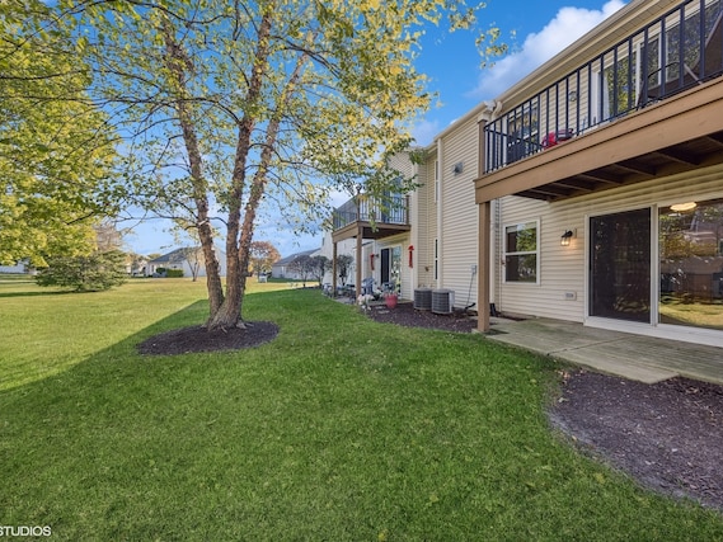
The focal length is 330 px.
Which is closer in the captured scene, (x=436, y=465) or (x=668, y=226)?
(x=436, y=465)

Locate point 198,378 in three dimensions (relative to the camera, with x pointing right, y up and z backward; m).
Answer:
(-2.12, -1.41, -4.25)

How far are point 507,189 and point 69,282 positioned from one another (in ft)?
72.2

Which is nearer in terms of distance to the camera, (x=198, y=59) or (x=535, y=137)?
(x=198, y=59)

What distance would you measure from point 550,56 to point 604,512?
7.85 meters

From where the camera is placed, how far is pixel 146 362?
4930 mm

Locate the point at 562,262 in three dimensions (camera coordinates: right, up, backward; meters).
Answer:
(4.18, 0.18, -7.03)

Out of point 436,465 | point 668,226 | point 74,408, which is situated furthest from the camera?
point 668,226

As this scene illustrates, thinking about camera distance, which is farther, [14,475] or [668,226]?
[668,226]

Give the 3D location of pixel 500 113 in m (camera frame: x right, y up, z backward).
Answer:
(3.37, 3.85, -8.20)

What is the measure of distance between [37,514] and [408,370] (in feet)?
11.7

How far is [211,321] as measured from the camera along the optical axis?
265 inches

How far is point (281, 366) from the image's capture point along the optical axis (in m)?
4.68

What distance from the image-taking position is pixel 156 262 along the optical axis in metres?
52.5

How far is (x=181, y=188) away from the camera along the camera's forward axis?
506 centimetres

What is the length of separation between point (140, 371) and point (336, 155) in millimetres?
4568

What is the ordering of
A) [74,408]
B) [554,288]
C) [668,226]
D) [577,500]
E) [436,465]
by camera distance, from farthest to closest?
[554,288] → [668,226] → [74,408] → [436,465] → [577,500]

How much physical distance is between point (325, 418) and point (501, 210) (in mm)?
7210

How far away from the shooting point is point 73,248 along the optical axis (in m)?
8.80

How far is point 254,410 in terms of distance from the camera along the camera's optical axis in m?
3.44

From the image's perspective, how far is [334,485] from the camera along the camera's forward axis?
2304mm

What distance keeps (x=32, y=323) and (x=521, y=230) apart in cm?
1264

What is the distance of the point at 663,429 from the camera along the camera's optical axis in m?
2.90
